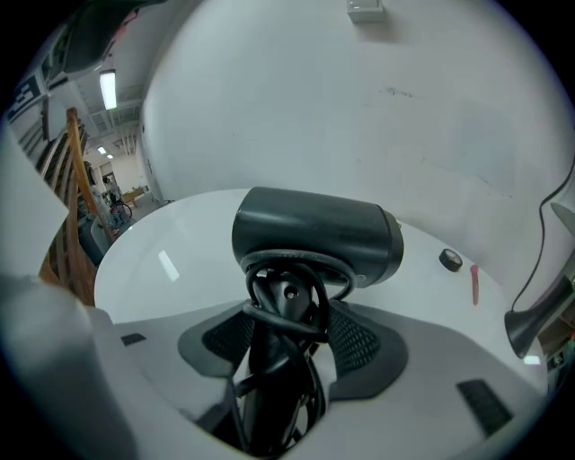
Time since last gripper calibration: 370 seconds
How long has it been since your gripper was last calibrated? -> It has been 370 seconds since my gripper was last calibrated.
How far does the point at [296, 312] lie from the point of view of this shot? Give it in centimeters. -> 8.6 cm
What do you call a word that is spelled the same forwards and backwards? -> A word spelled the same in both directions is called a palindrome.
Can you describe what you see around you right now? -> I'm looking through a wide, rounded view at a white table against a plain white wall, with a dark cylindrical object wrapped in a black cable right in front of me. A small dark round item and a thin red item lie towards the right side of the table. On the left, a room or corridor with ceiling lights stretches into the background.
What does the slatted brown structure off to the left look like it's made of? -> Wood
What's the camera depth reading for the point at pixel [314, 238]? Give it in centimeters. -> 8.6 cm
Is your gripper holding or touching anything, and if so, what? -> A dark cylindrical object with a coiled black cable
